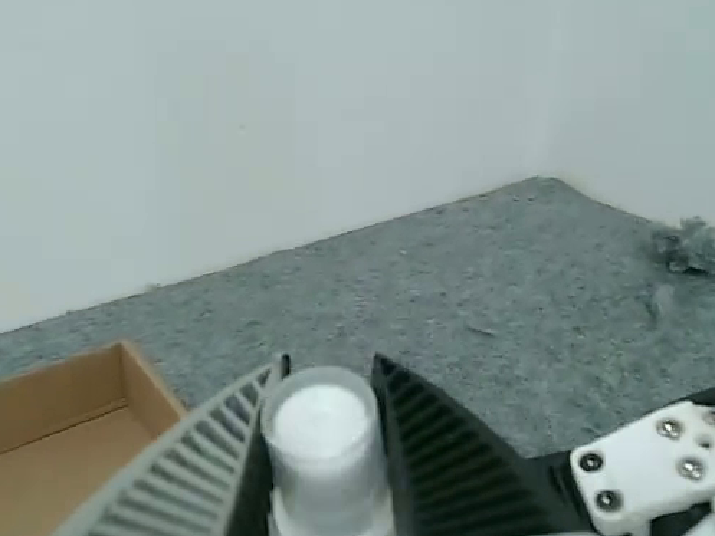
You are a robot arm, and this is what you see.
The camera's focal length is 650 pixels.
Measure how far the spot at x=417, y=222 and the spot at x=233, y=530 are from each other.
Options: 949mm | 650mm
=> 650mm
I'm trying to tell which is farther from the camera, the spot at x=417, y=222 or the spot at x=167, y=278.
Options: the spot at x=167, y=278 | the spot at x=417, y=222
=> the spot at x=417, y=222
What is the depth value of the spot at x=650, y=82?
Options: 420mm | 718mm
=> 718mm
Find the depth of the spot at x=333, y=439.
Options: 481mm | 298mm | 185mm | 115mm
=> 115mm
